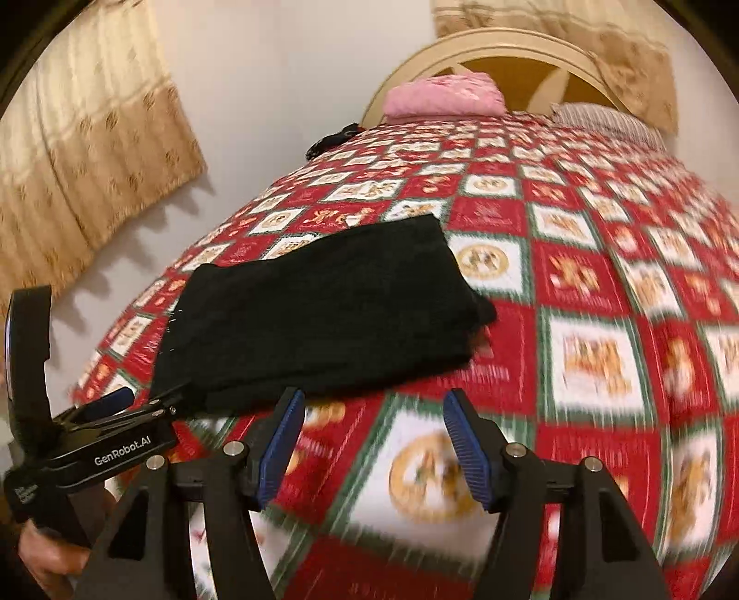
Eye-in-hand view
Q1. Which one is more in the foreground, the surface at <335, 386> or the surface at <536, 244>?
a) the surface at <335, 386>
b) the surface at <536, 244>
A1. a

Q2. Quick one: the surface at <333, 210> nearer the lens than the surface at <465, 495>?
a) Yes
b) No
A2. b

Q3. Estimate the camera's range to the surface at <258, 346>.
a) 8.0 cm
b) 12.2 cm
c) 18.6 cm
A3. c

Q4. Now find how far the surface at <333, 210> is from the surface at <335, 386>.
a) 20.6 cm
b) 33.2 cm
A4. b

Q5. In terms of distance to the camera, which is greater: the surface at <288, 488> or the surface at <381, 99>?
a) the surface at <381, 99>
b) the surface at <288, 488>
A5. a

